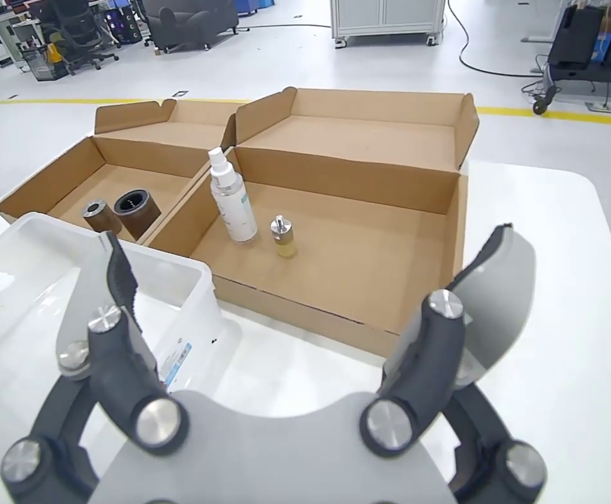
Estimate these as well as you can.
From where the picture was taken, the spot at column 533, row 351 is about 30 cm away.
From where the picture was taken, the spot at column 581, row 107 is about 155 cm away.
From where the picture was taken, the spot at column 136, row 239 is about 42 cm away.
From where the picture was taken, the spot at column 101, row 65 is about 337 cm away.
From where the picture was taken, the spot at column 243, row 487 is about 5 cm away.
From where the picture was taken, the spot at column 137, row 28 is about 384 cm away.
